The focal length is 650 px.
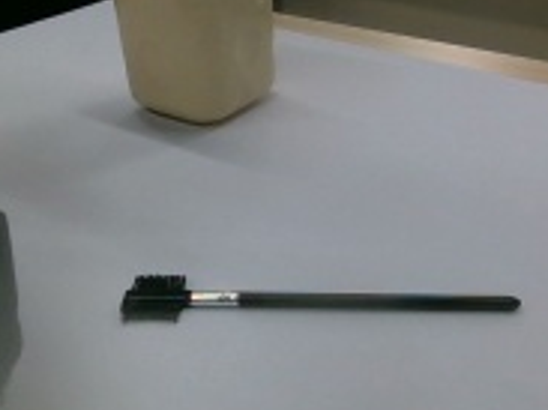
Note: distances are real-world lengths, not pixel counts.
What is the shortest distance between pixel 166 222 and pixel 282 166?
81mm

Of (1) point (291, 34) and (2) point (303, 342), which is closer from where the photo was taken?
(2) point (303, 342)

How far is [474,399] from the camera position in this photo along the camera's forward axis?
0.742ft

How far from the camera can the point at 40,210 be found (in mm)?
347

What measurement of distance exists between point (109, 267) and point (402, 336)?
0.137 m

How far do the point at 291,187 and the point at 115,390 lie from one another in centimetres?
15.6

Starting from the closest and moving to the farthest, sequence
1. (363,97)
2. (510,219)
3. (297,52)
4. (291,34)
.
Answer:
(510,219), (363,97), (297,52), (291,34)

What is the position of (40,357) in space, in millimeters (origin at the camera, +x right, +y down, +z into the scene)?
(-92, 60, 256)

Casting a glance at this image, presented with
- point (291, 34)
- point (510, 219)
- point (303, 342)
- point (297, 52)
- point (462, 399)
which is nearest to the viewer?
point (462, 399)

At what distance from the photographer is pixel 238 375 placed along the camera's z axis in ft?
0.794

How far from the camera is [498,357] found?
0.242 m

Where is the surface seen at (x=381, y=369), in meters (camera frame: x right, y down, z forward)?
(0.039, 0.060, 0.240)

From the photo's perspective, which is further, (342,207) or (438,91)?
(438,91)

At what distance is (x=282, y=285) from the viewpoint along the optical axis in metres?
0.284

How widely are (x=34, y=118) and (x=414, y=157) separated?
263 millimetres

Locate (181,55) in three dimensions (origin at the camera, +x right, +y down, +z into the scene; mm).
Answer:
(-57, -92, 396)

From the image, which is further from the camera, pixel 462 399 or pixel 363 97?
pixel 363 97

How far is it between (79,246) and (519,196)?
223 millimetres

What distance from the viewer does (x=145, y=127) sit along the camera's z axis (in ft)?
1.413

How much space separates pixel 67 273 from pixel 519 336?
0.197 metres

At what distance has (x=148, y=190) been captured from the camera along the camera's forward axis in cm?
36.0

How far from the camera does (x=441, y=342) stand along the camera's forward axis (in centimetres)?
25.0

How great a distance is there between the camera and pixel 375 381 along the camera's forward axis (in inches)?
9.27
